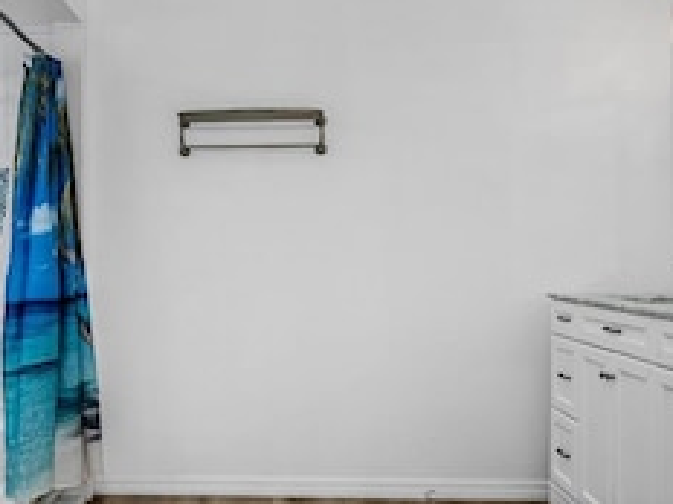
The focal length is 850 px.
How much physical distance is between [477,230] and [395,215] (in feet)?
1.07

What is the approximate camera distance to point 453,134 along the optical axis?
138 inches

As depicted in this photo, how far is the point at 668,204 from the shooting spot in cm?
352

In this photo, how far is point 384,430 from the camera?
3.47 meters

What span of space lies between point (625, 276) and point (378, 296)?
3.17 ft

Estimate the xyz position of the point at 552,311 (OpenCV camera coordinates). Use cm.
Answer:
(81, 23, 339)

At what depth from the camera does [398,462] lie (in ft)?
11.4

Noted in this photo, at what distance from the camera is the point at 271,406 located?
11.3 feet

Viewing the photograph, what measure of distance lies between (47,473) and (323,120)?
5.63 ft

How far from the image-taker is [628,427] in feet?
8.71

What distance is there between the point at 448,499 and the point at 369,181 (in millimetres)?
1310

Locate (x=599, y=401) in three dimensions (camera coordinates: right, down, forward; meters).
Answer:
(0.83, 0.48, 2.88)

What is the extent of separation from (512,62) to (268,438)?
180cm

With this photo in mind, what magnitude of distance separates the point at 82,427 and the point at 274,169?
126 centimetres

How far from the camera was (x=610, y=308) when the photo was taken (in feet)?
9.28

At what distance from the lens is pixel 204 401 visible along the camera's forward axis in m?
3.41

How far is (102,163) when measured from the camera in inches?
133

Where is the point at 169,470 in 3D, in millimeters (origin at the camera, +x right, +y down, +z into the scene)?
(-686, 892, 3399)
